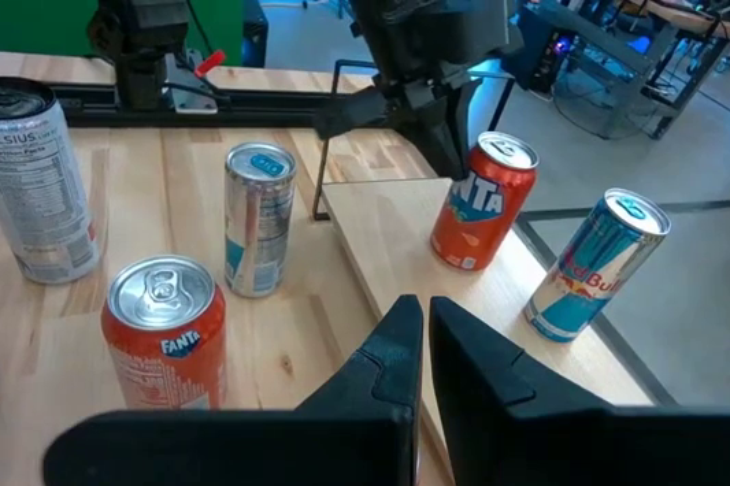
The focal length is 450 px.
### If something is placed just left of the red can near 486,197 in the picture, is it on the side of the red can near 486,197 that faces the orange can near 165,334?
yes

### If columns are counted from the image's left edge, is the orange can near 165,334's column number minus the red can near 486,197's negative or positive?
negative

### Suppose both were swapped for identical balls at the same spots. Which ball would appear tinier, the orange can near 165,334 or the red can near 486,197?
the red can

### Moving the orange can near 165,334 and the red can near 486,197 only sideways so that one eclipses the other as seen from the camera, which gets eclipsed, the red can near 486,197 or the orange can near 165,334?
the red can

